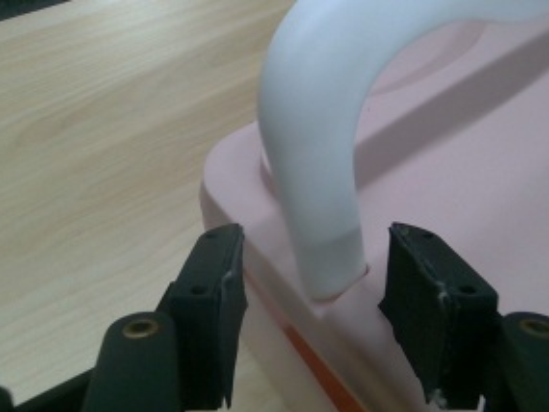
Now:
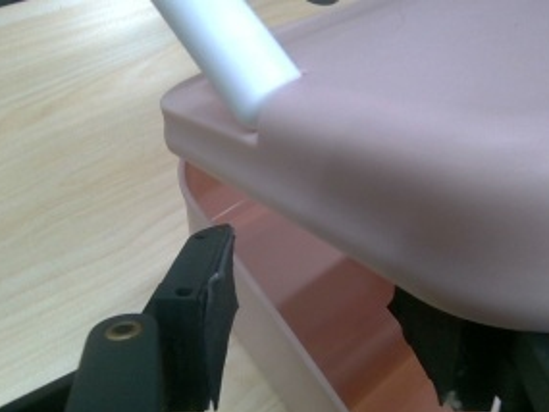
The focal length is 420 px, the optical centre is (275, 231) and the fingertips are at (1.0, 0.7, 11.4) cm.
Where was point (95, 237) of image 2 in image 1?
[115, 251]
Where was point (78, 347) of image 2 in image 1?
[96, 348]
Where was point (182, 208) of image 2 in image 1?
[198, 221]
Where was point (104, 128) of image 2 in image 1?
[124, 140]
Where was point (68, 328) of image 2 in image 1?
[89, 341]
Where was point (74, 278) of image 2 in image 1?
[95, 291]
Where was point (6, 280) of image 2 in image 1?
[30, 293]
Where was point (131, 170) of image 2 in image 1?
[150, 183]
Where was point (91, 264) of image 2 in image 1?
[111, 278]
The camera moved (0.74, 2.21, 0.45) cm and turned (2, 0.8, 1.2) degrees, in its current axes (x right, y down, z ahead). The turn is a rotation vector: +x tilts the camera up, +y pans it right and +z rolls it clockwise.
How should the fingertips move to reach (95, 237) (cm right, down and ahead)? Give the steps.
In image 1: (115, 251)
Lens distortion: small
With the camera's turn undone = (115, 251) rotated by (-2, -0.8, -1.2) degrees = (108, 269)
Parallax in y = 269 - 237 = 32 px
Pixels from centre = 269 - 231 = 38 px
Depth = (focal length * move down - pixels from centre * move ahead) / parallax = (420 * 2.21 - 38 * 0.45) / 32 = (928.2 - 17.1) / 32 = 911.1 / 32 = 28.5 cm
Right of the camera = (x - centre x) * depth / focal length = (95 - 275) * 28.5 / 420 = -12.2 cm
Down from the camera = (y - centre y) * depth / focal length = (237 - 231) * 28.5 / 420 = 0.4 cm
Offset = (right, down, depth) - fingertips = (-12.2, 0.4, 28.5) - (1.0, 0.7, 11.4) = (-13.2, -0.3, 17.1) cm
Would the fingertips close on that exact spot? no
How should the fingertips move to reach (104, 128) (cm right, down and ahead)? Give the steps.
In image 1: (124, 140)
Lens distortion: small
With the camera's turn undone = (124, 140) rotated by (-2, -0.8, -1.2) degrees = (117, 158)
Parallax in y = 158 - 128 = 30 px
Pixels from centre = 158 - 231 = -73 px
Depth = (focal length * move down - pixels from centre * move ahead) / parallax = (420 * 2.21 - (-73) * 0.45) / 30 = (928.2 - (-32.85)) / 30 = 961.05 / 30 = 32.0 cm
Right of the camera = (x - centre x) * depth / focal length = (104 - 275) * 32.0 / 420 = -13.0 cm
Down from the camera = (y - centre y) * depth / focal length = (128 - 231) * 32.0 / 420 = -7.8 cm
Offset = (right, down, depth) - fingertips = (-13.0, -7.8, 32.0) - (1.0, 0.7, 11.4) = (-14.0, -8.5, 20.6) cm
Would the fingertips close on that exact spot? no
